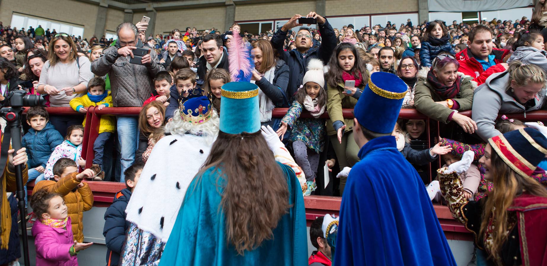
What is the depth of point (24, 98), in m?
3.39
